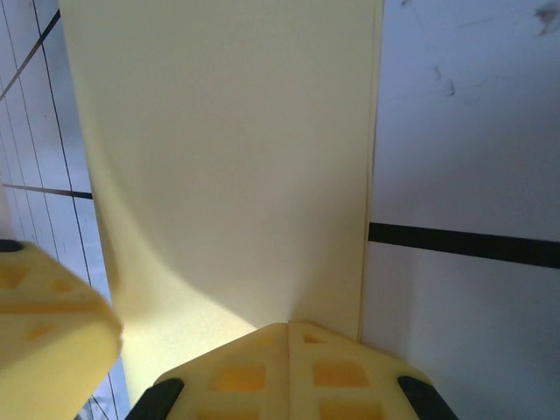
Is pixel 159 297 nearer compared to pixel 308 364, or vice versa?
pixel 308 364

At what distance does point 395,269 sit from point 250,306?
0.051m

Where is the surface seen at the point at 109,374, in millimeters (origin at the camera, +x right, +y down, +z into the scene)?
(-130, 123, 262)

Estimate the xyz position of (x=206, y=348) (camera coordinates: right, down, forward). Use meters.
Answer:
(-0.028, 0.051, 0.130)

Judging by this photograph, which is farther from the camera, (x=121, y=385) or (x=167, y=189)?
(x=121, y=385)

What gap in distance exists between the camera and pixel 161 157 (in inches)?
5.07

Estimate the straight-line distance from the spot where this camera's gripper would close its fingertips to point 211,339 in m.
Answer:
0.044

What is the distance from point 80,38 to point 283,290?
0.525 feet

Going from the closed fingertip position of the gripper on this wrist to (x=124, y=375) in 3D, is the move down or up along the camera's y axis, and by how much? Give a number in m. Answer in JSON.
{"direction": "down", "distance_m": 0.074}

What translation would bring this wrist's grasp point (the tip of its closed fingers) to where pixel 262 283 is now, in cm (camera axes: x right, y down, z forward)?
(-0.7, -1.5, 0.5)

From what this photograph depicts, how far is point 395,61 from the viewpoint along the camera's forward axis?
0.198 feet

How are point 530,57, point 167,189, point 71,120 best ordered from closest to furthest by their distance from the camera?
point 530,57 → point 167,189 → point 71,120

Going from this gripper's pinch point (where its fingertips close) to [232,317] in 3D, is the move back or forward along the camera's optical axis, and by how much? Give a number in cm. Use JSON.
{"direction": "forward", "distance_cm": 2.0}

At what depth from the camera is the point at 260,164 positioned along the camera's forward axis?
3.49 inches

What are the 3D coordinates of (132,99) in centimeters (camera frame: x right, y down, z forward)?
(-6.0, -4.7, 14.0)

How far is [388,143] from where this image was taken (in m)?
0.064

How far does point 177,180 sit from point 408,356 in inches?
3.59

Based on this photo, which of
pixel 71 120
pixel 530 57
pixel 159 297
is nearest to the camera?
pixel 530 57

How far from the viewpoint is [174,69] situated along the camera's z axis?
0.110 meters

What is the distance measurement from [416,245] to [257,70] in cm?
5.4

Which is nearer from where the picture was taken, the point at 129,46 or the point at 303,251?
the point at 303,251

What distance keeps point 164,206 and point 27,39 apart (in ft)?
0.701

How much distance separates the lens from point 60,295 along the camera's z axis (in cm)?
8.9

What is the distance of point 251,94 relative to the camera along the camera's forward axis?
0.281 ft

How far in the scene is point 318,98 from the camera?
7.3 centimetres

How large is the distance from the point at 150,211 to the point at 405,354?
113 millimetres

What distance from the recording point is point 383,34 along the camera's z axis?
6.1 cm
